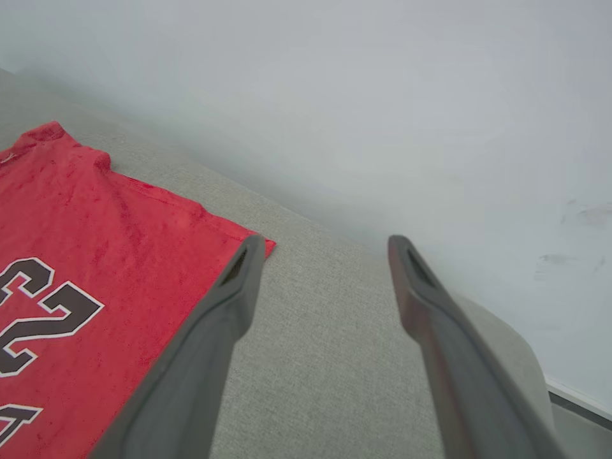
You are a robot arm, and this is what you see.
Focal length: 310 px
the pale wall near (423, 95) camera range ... 402mm.
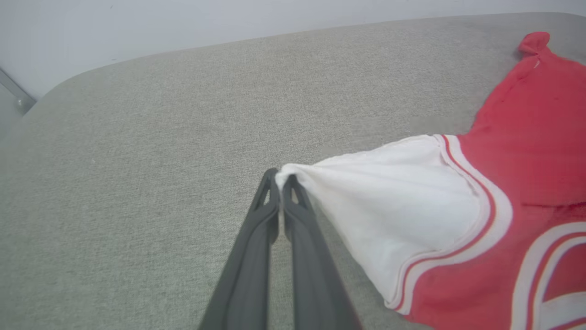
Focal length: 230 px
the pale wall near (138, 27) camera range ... 502mm.
